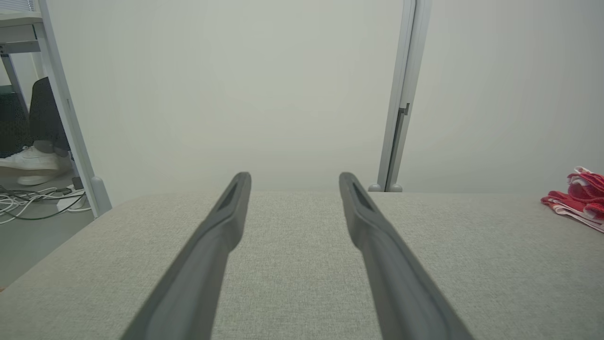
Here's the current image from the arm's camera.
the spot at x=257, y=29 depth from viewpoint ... 617 millimetres
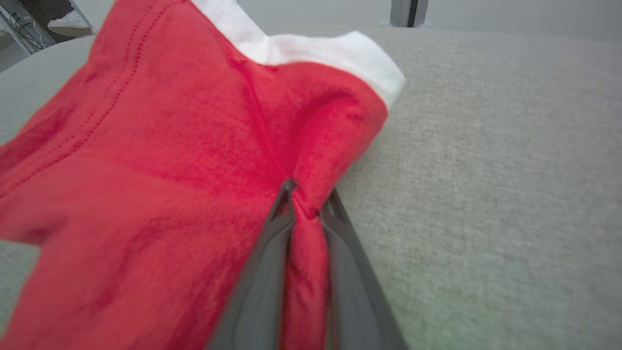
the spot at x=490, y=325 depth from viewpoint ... 72 millimetres
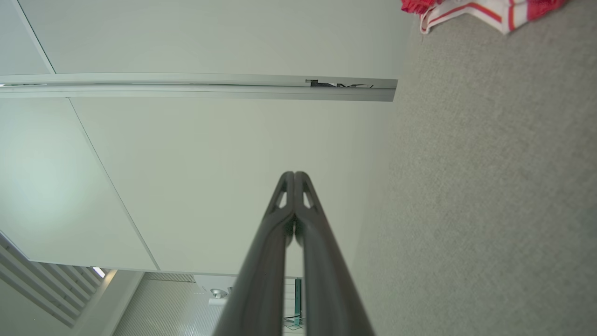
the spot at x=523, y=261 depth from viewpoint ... 139 millimetres
